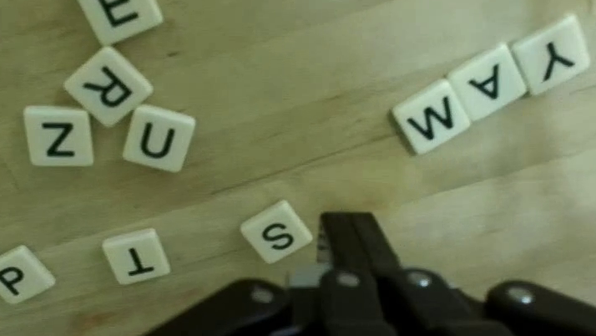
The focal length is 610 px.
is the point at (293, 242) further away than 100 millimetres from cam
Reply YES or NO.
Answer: YES
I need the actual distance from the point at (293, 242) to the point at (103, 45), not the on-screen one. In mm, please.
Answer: 91 millimetres
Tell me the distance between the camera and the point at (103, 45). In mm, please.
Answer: 171 millimetres
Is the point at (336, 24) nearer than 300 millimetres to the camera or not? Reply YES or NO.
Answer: YES
